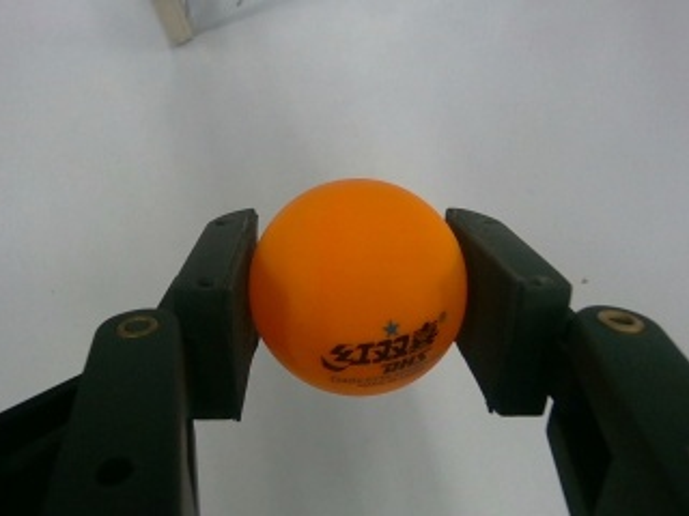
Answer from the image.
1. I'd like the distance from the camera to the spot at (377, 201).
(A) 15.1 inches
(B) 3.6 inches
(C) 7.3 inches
(B)
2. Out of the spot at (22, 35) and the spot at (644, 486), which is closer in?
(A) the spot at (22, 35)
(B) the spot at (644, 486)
(B)
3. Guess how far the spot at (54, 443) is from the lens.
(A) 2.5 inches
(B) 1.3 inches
(A)
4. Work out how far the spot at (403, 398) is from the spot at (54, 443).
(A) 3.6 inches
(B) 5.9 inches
(B)
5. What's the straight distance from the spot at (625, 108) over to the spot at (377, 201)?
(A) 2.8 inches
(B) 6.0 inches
(B)
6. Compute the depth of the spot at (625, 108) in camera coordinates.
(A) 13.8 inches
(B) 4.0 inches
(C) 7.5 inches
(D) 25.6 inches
(C)
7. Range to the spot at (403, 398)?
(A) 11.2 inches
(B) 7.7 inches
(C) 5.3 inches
(B)
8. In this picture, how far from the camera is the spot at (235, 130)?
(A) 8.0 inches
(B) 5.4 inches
(A)
